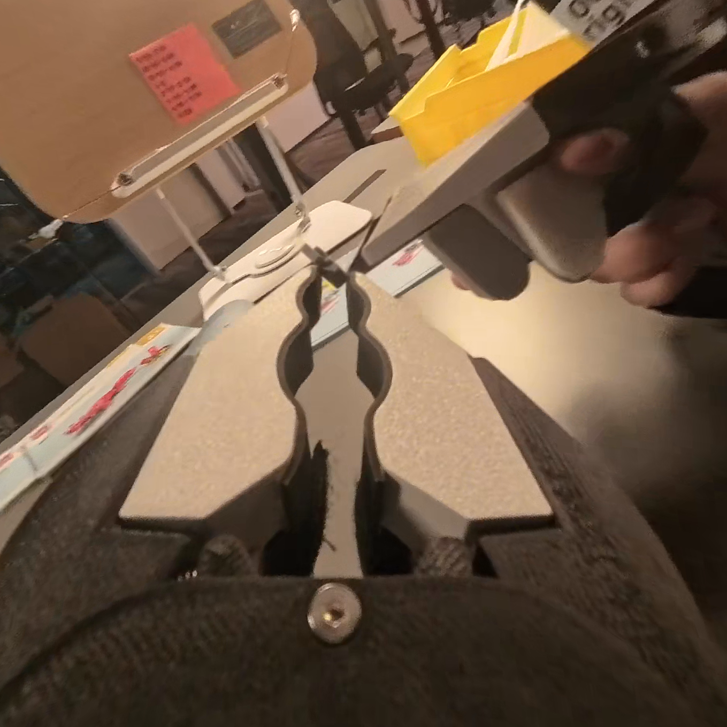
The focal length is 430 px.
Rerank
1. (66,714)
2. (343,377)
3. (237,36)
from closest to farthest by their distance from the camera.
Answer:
(66,714) → (343,377) → (237,36)

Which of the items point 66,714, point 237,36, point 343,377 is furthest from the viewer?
point 237,36

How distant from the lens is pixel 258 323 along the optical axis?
10.4cm

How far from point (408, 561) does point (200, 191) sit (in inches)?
173.36

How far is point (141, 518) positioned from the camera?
65mm

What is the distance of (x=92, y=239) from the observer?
3.741 meters

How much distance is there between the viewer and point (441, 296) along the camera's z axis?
31.1 cm

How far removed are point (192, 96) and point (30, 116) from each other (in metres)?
0.148

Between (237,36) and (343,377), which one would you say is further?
(237,36)

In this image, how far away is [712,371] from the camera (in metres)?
0.187

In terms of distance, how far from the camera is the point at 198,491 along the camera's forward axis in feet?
0.225

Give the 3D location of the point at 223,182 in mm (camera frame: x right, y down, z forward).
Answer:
(-1375, -1780, 3934)

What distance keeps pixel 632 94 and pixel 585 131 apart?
17mm

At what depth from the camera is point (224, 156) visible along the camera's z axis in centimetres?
439.3

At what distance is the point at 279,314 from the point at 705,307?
0.564 ft

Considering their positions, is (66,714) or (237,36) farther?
(237,36)

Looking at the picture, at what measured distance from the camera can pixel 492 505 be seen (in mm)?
70

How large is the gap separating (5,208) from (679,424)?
488.2cm

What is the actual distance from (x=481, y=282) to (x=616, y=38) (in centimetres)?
8.7

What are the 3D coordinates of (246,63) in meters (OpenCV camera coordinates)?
(-0.127, -0.325, 0.424)

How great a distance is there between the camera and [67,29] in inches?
14.03

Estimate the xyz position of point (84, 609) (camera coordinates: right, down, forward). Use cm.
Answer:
(-3.5, 3.0, 5.5)
